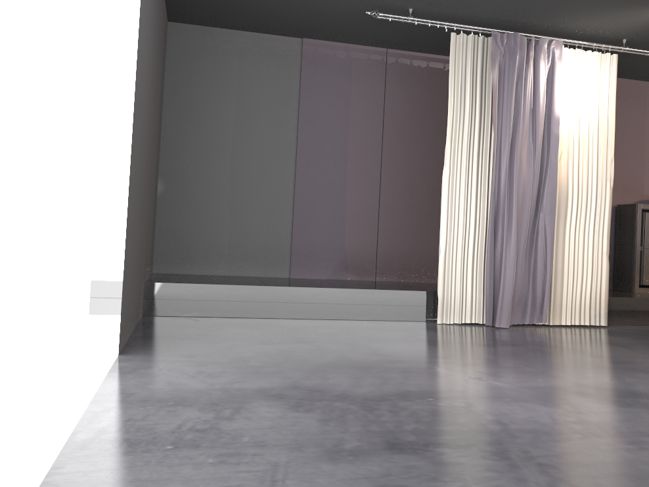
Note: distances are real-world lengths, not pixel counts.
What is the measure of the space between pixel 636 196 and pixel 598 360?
13.3ft

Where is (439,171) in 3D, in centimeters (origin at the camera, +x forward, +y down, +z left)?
(685, -86, -136)

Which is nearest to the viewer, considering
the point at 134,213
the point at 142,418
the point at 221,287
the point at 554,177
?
the point at 142,418

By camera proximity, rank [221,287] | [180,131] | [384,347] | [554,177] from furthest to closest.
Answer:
1. [180,131]
2. [554,177]
3. [221,287]
4. [384,347]

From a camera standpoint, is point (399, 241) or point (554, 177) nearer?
point (554, 177)

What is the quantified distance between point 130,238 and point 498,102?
3.71 metres

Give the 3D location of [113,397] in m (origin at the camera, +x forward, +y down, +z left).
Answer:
(2.72, 0.71, 0.97)

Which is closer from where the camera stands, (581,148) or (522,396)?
(522,396)

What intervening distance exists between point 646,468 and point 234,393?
5.85ft

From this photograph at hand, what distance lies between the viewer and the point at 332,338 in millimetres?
4586

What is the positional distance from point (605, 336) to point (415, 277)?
2.14 meters

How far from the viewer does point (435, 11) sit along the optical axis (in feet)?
18.0

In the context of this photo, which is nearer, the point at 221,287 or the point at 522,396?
the point at 522,396

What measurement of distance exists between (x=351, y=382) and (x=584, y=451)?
125 centimetres

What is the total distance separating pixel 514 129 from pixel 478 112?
0.38 m

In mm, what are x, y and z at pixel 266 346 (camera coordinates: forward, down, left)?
(4133, 720, 409)

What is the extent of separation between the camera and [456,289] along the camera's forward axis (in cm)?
569

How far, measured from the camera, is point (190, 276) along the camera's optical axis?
6044mm

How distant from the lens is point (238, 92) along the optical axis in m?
6.34

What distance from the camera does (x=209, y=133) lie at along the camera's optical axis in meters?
6.28

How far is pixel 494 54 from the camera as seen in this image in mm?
5541

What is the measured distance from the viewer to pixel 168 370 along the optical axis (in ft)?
10.8

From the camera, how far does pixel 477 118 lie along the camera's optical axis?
224 inches
